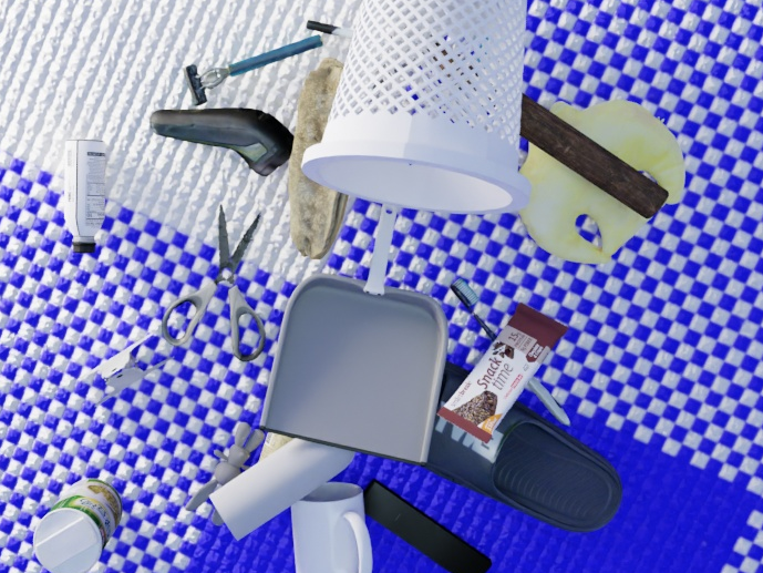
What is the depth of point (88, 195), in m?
1.020
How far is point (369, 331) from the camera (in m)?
0.990
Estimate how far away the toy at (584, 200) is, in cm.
99.1
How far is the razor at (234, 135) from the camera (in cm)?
102.6
